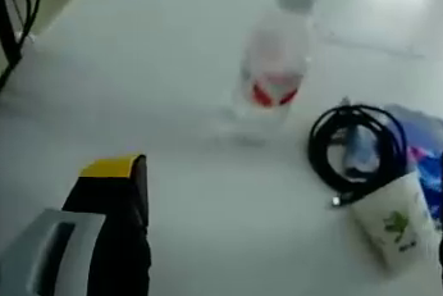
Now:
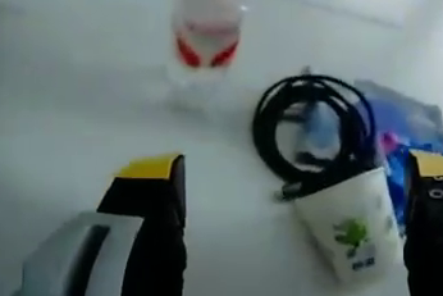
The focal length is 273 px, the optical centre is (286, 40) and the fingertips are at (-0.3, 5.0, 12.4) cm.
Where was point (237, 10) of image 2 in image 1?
[304, 61]
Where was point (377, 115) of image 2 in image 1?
[407, 133]
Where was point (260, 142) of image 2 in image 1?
[315, 162]
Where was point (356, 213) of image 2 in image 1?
[400, 207]
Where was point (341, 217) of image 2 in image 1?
[388, 212]
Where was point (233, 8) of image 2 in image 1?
[300, 59]
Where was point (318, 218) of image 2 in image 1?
[369, 217]
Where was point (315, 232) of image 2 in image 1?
[367, 228]
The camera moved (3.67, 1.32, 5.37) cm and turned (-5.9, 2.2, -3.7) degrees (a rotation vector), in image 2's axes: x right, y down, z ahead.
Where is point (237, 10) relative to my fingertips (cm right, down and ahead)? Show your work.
In image 1: (304, 61)
Lens distortion: small
Corrected for the turn = (304, 61) rotated by (5.9, -2.2, 3.7) degrees = (293, 34)
Disparity in x = 293 - 237 = 56 px
Pixels from centre = 293 - 286 = 7 px
Depth = (focal length * move right - pixels from centre * move ahead) / disparity = (273 * 3.67 - 7 * 5.37) / 56 = (1001.91 - 37.59) / 56 = 964.32 / 56 = 17.2 cm
Right of the camera = (x - centre x) * depth / focal length = (237 - 286) * 17.2 / 273 = -3.1 cm
Down from the camera = (y - centre y) * depth / focal length = (10 - 40) * 17.2 / 273 = -1.9 cm
Offset = (right, down, depth) - fingertips = (-3.1, -1.9, 17.2) - (-0.3, 5.0, 12.4) = (-2.8, -6.9, 4.8) cm
Would the fingertips close on that exact spot? no
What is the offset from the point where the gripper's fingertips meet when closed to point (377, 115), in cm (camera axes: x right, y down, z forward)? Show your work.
In image 1: (407, 133)
Lens distortion: too large to triangulate
Depth: about 30.0 cm
Right of the camera: about 10.6 cm
Down from the camera: about 8.8 cm
Offset = (right, down, depth) - fingertips = (10.6, 8.8, 30.0) - (-0.3, 5.0, 12.4) = (10.9, 3.8, 17.6) cm
Would the fingertips close on that exact spot? no
